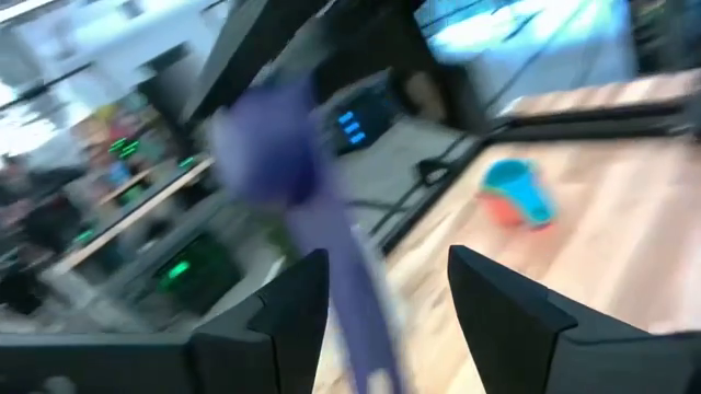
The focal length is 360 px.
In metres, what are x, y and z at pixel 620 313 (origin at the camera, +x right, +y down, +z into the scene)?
(0.262, 0.110, 0.345)

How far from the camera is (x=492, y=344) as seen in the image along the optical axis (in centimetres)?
7.8

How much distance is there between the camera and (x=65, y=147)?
2.906 metres

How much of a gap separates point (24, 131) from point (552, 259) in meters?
3.969

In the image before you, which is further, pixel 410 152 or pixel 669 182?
pixel 410 152

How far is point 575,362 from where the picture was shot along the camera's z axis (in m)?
0.053

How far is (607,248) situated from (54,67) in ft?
13.602

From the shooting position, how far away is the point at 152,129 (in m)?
2.936

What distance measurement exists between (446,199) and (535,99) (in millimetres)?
338

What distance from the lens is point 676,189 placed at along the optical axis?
409 mm

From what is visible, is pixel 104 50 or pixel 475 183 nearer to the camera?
pixel 475 183

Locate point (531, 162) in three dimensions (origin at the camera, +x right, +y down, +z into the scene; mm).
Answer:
(306, -67, 606)

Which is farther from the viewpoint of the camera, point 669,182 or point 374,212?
point 374,212

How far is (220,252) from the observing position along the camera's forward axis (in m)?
2.602

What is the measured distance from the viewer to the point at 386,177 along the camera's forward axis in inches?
108.76

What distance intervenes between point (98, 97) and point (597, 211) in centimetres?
393.5

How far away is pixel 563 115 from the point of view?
0.631 m
